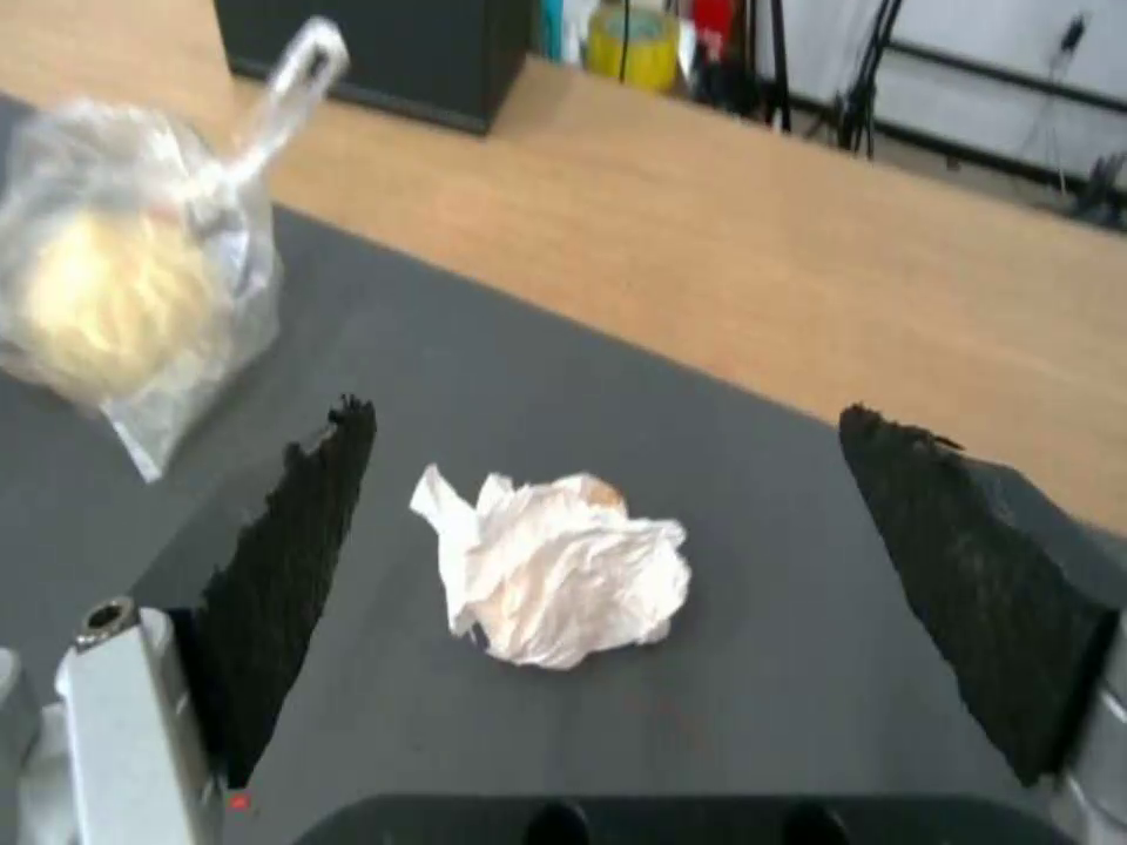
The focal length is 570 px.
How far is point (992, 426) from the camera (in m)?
0.315
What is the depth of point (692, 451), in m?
0.273
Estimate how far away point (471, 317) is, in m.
0.300
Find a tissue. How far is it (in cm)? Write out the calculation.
Location: (558, 565)
Edge pixels: (438, 564), (690, 578)
Span in the image = sqrt((690 - 438)^2 + (578 - 564)^2) = 252 px
Real span ≈ 9.0 cm
Distance = focal length * real span / span in the image = 570 * 9.0 / 252 = 20.4 cm
